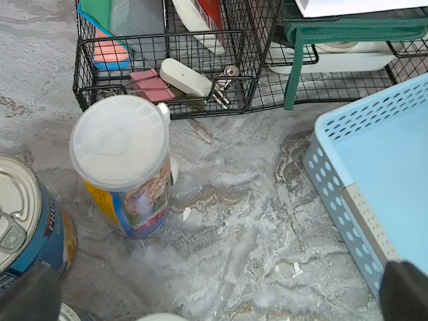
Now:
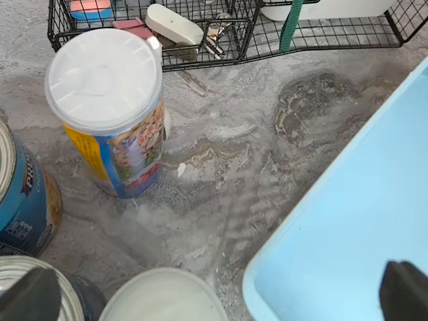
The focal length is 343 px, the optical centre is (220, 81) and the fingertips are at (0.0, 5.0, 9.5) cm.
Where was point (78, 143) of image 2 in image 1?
[94, 195]
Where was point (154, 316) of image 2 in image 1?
out of view
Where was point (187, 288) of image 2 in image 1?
out of view
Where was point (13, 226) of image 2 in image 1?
[35, 265]
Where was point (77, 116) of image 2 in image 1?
[95, 174]
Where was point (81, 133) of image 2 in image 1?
[98, 188]
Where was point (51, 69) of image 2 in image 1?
[76, 130]
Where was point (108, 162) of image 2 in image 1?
[120, 211]
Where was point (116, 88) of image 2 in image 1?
[130, 149]
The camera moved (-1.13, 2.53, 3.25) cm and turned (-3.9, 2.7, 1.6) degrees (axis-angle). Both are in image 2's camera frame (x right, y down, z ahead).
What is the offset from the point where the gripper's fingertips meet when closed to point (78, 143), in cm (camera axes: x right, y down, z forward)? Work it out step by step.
Same point in image 1: (94, 195)
Lens distortion: small, but non-square pixels can throw off triangulation
Estimated depth ≈ 20.9 cm
Right of the camera ≈ -8.6 cm
Down from the camera ≈ 3.5 cm
Offset = (right, down, depth) − fingertips = (-8.6, 3.5, 20.9) − (0.0, 5.0, 9.5) = (-8.6, -1.5, 11.4) cm
Would closing now pinch that exact spot? no
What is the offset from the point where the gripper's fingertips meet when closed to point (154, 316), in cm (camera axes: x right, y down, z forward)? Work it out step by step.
Same point in image 1: out of view, so can't triangulate
Estimated depth ≈ 16.0 cm
Right of the camera ≈ -3.1 cm
Down from the camera ≈ 10.2 cm
Offset = (right, down, depth) − fingertips = (-3.1, 10.2, 16.0) − (0.0, 5.0, 9.5) = (-3.1, 5.2, 6.5) cm
Would closing now pinch that exact spot? no
